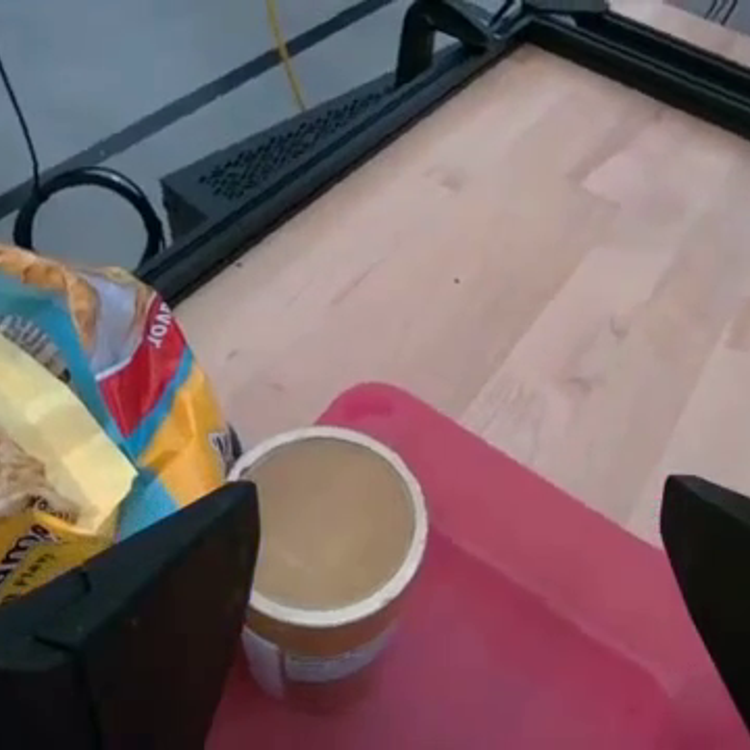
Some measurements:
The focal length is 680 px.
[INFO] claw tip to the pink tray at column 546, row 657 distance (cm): 19.5
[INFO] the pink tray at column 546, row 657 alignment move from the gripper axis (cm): right 5.2, down 14.3
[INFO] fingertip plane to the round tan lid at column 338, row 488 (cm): 6.5
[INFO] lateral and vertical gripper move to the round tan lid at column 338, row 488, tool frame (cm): left 2.5, down 3.4
